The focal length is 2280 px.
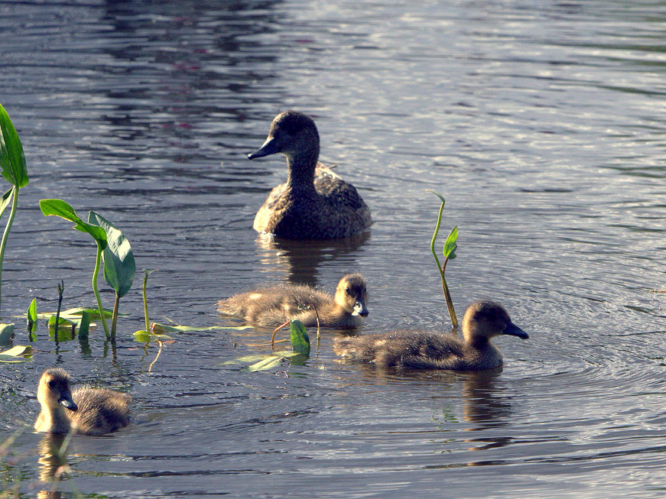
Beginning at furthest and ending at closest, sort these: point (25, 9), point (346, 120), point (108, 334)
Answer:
point (25, 9) > point (346, 120) > point (108, 334)

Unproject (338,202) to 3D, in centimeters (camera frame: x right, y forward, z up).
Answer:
(5, 2027, 42)

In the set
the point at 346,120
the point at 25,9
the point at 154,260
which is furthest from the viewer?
the point at 25,9

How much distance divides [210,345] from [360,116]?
16122mm

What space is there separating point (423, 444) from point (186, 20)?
118ft

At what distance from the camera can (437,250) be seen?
18.2m

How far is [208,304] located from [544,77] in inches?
784

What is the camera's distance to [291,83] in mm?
33620

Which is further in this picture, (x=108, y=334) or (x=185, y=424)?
(x=108, y=334)

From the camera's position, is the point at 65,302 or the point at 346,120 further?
the point at 346,120

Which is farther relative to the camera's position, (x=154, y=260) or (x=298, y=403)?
(x=154, y=260)

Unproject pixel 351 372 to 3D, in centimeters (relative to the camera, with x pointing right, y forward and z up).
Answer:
(10, 1302, -70)

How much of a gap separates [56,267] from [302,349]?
13.2 ft

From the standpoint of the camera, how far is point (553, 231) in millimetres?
19324

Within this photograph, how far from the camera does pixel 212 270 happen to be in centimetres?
1711

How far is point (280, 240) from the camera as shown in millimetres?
19776

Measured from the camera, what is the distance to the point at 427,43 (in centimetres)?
4154

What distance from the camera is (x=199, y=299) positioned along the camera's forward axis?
51.1 feet

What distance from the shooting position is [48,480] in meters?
9.97

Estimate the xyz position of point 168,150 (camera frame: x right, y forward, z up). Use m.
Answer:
(-1.80, 24.89, 1.08)

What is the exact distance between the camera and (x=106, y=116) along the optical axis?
92.3 feet

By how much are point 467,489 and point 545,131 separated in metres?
17.9

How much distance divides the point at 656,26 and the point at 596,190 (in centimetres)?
2261
